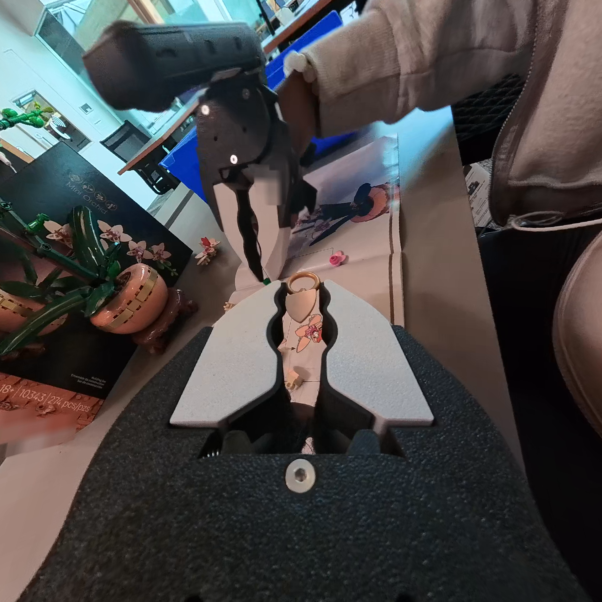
From where this photo was taken, how far away is the surface at column 472, row 247? Roughly is fine. Answer: approximately 16 cm
Find the depth of the surface at column 318, row 466. Roughly is fine. Answer: approximately 5 cm
does the camera sit more than 800 cm from the surface at column 99, row 149 Answer: no
Under 30 cm from the camera, the surface at column 566, row 383? Answer: yes
What's the depth to the surface at column 534, row 106? Roughly is fine. Answer: approximately 19 cm
Depth reading at the surface at column 383, row 324? Roughly is fine. Answer: approximately 9 cm
In this picture, how far from the camera is the surface at column 185, row 227? Roughly is fine. Answer: approximately 52 cm
